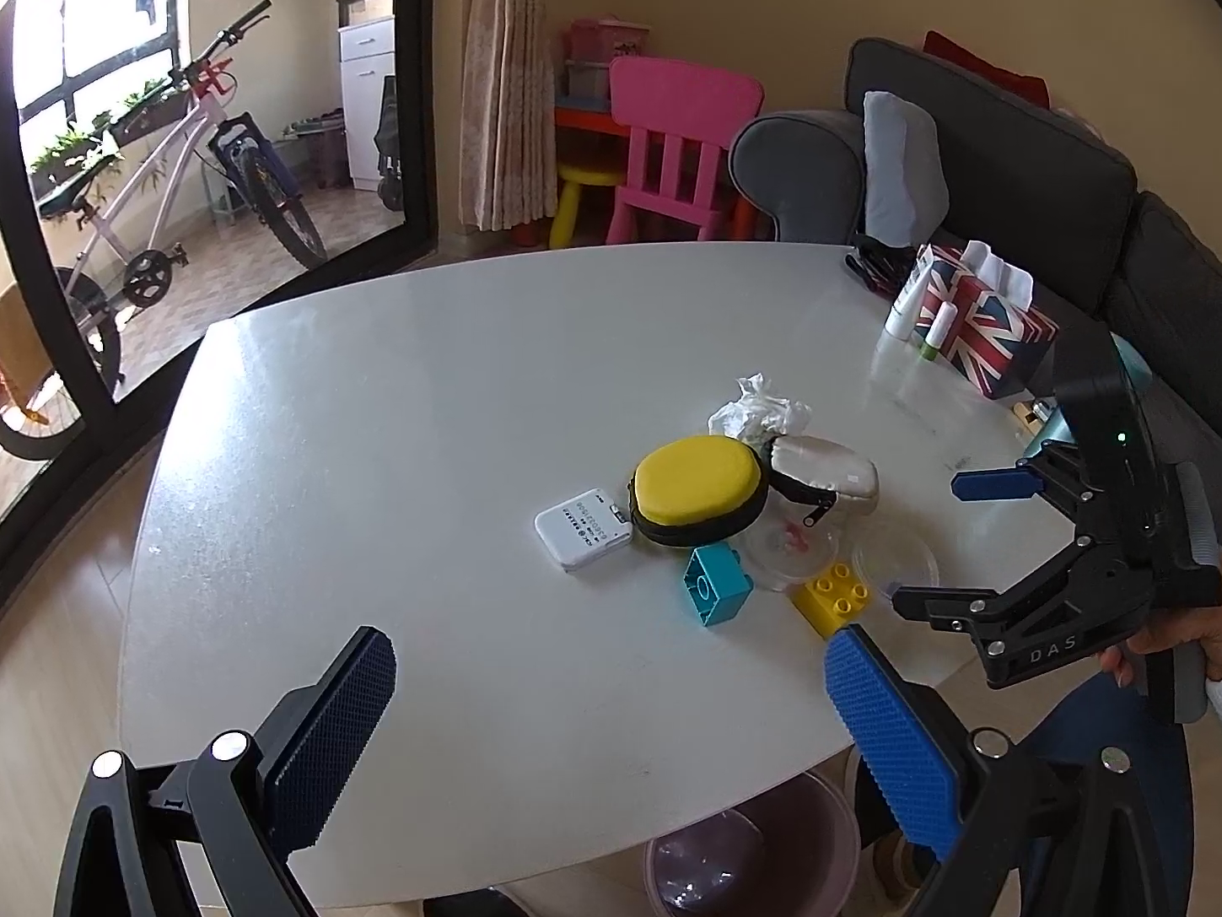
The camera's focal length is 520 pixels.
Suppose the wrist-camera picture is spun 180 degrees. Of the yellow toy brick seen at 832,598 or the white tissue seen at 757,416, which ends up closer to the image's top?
the yellow toy brick
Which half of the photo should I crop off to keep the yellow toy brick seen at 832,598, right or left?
left
